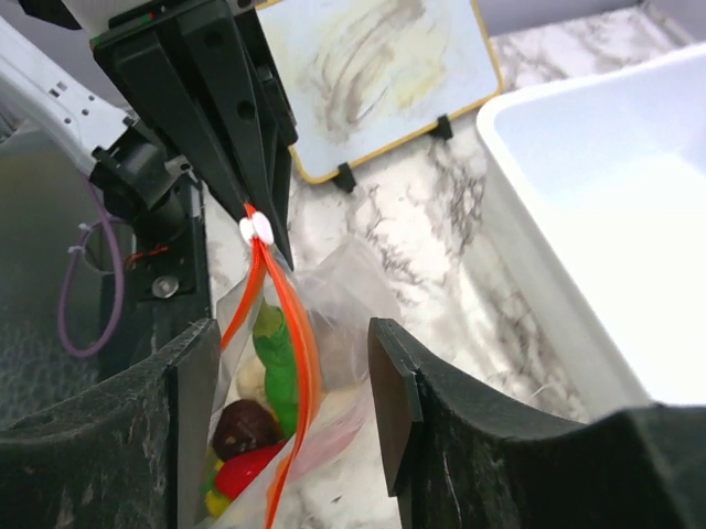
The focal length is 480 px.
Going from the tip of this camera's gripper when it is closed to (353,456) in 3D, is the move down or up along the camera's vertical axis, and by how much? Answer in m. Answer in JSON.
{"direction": "down", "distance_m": 0.155}

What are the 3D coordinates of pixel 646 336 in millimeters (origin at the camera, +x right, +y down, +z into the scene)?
(283, 70, 481)

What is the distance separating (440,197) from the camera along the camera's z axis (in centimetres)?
58.8

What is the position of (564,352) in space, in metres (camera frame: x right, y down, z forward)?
(0.191, 0.080, 0.448)

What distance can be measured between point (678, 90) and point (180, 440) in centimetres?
59.3

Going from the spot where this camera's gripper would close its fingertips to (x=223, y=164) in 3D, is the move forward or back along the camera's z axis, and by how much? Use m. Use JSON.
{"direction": "forward", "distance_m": 0.071}

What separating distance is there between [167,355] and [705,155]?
0.645m

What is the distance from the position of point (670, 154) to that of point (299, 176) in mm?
440

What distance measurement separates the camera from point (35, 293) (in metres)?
0.535

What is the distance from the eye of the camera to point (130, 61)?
18.6cm

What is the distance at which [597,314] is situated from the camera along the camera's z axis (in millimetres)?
339

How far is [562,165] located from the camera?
539 millimetres

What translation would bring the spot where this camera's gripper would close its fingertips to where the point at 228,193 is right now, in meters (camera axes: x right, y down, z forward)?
(-0.041, -0.053, 0.074)

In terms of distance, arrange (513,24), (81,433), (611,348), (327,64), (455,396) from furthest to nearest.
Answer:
(513,24), (327,64), (611,348), (455,396), (81,433)

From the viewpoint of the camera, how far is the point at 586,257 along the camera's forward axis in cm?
53.1

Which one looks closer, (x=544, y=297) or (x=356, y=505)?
(x=356, y=505)

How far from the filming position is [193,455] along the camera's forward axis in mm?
110

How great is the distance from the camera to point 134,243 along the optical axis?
22.17 inches

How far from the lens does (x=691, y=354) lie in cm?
47.0

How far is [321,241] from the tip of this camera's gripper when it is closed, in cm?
41.5

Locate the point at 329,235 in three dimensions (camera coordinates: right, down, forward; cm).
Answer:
(-2.9, -3.4, 56.5)

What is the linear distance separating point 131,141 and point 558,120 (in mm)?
424

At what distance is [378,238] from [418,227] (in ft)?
0.158

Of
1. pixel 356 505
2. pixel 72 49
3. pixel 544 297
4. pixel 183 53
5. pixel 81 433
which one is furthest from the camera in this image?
pixel 72 49

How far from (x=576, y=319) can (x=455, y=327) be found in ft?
0.420

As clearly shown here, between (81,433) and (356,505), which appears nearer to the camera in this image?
(81,433)

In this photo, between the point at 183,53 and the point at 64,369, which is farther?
the point at 64,369
